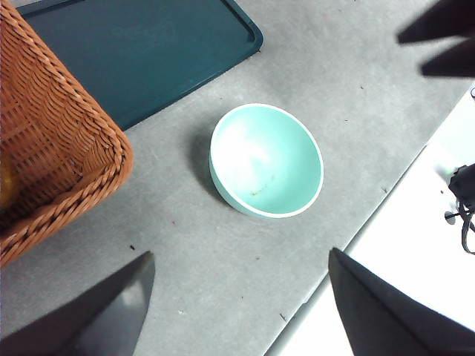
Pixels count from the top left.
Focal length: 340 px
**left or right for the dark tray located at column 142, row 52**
left

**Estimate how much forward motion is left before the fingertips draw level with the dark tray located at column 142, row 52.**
0.30 m

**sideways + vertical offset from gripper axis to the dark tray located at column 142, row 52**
0.11 m to the left; 0.07 m up

